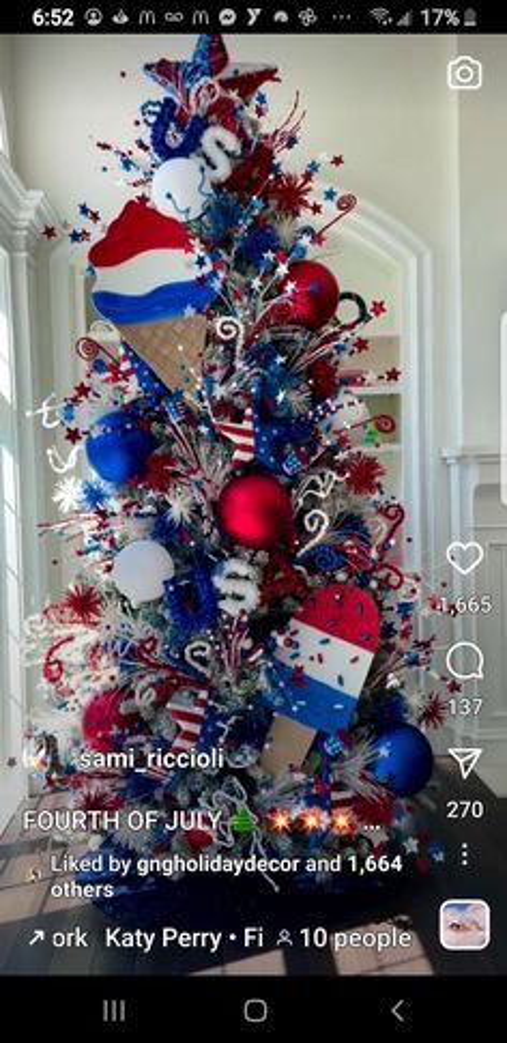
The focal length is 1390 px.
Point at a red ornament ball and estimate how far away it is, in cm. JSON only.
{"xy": [256, 510], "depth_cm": 350.5}
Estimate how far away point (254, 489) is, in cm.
352.2
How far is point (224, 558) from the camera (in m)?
3.638
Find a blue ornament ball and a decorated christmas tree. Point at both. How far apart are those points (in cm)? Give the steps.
Blue ornament ball: pixel (402, 760), depth ≈ 353.6 cm
Decorated christmas tree: pixel (235, 515), depth ≈ 354.1 cm
Offset across the image ≈ 75.7 cm
Depth offset = 354.1 - 353.6 = 0.5 cm
Straight-line distance = √(offset across the image² + depth offset²) = √(75.7² + 0.5²) = 75.7 cm
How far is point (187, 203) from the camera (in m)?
3.437
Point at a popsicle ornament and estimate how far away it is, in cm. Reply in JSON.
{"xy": [321, 669], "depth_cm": 358.5}
